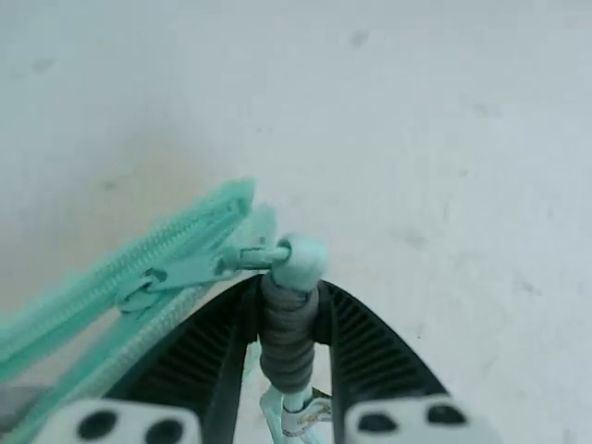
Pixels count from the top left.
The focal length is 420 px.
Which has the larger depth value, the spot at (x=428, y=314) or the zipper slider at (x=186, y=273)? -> the spot at (x=428, y=314)
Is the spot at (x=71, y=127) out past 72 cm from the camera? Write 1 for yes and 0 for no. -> 0
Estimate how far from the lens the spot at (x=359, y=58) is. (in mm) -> 320 mm
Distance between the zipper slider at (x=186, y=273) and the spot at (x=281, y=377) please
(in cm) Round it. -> 5 cm
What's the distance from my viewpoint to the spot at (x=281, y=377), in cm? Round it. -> 14 cm
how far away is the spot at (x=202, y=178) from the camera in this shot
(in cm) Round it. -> 31 cm
